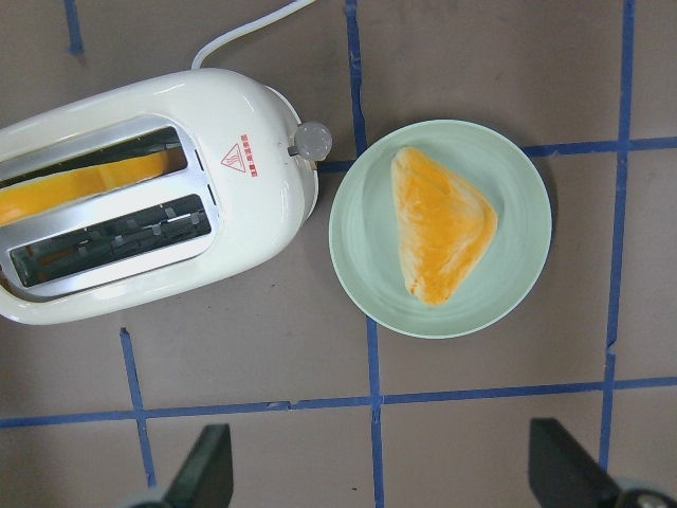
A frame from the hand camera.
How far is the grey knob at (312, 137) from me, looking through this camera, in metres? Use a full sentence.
The grey knob at (312, 137) lies at roughly 0.31 m from the camera.

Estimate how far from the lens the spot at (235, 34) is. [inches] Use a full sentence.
The estimated depth of the spot at (235, 34) from the camera is 17 in.

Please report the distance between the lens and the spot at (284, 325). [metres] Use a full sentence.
The distance from the camera to the spot at (284, 325) is 0.48 m.

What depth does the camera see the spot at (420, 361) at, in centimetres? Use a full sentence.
Relative to the camera, the spot at (420, 361) sits at a depth of 49 cm.

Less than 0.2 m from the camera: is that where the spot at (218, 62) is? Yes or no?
No

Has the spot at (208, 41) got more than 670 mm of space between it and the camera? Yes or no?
No

